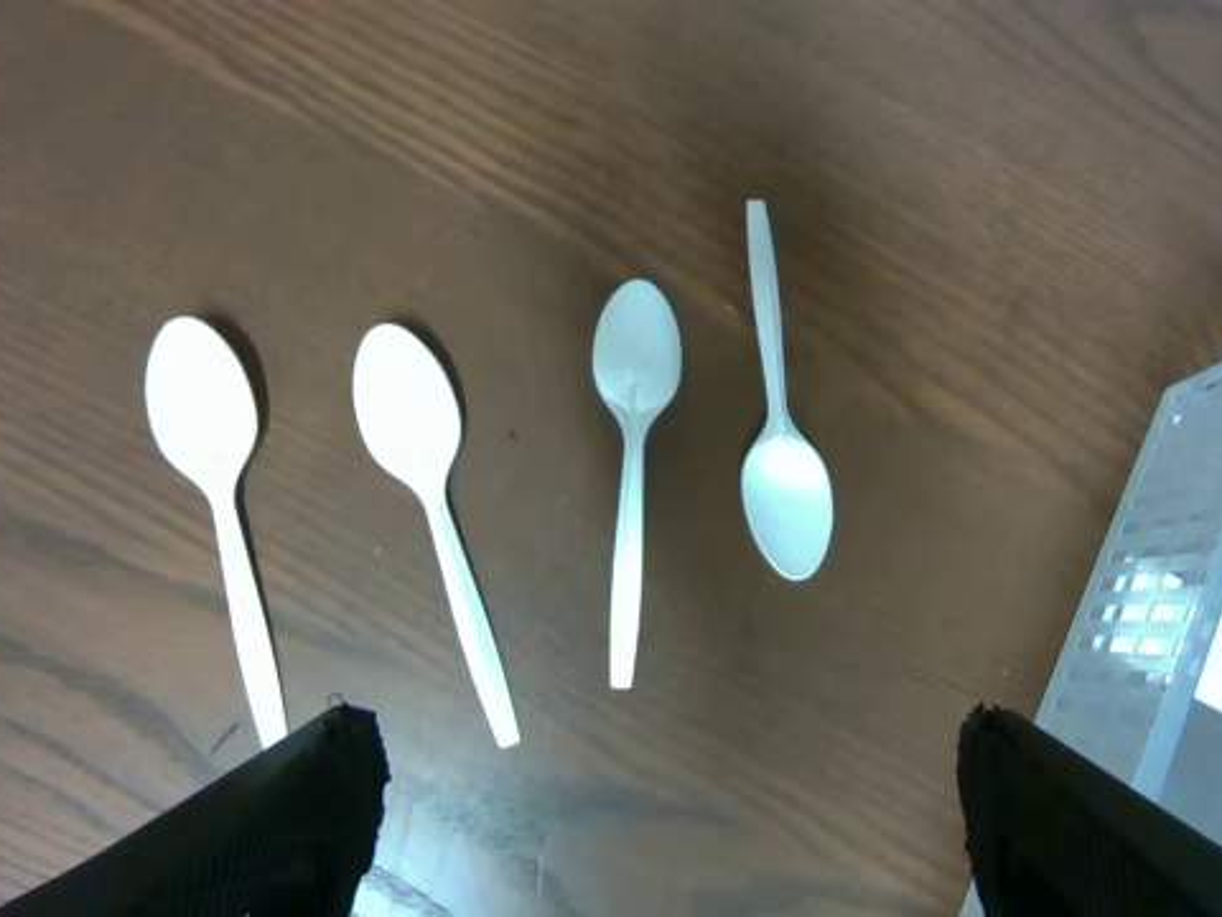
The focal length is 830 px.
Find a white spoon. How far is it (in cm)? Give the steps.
Location: (406, 398)
Opposite edges: (378, 326), (516, 739)
Span in pixels = √((516 - 378)² + (739 - 326)²) = 435 px
Physical span ≈ 17.0 cm
Depth = focal length · physical span / span in pixels = 830 · 17.0 / 435 = 32.4 cm
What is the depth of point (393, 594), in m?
0.322
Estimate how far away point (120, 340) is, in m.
0.323
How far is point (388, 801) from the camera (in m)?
0.309
